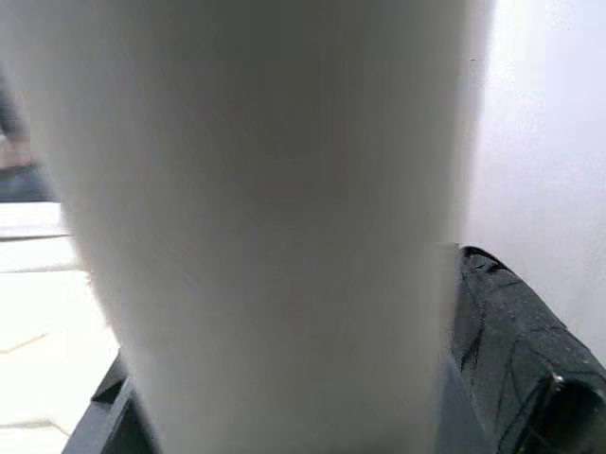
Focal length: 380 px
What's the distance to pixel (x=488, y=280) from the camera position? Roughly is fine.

7 centimetres.

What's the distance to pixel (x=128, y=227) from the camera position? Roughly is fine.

5 centimetres.

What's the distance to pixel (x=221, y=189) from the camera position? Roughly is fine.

5 centimetres.

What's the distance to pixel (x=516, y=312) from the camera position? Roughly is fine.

7 centimetres.

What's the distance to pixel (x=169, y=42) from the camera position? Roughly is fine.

4 centimetres.

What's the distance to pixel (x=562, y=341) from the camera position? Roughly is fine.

6 centimetres.

